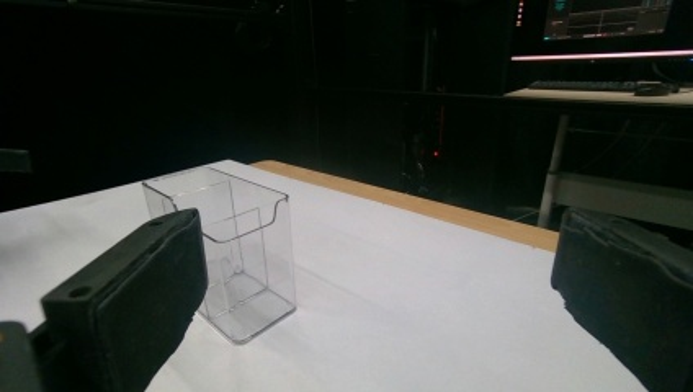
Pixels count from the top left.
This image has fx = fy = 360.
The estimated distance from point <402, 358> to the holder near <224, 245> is 14.4 centimetres.
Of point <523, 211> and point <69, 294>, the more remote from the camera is point <523, 211>.
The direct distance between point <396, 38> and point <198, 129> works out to 90.6 centimetres.
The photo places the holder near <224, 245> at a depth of 22.9 centimetres.
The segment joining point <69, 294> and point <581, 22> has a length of 175.9 centimetres.
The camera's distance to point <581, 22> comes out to 136.3 centimetres.
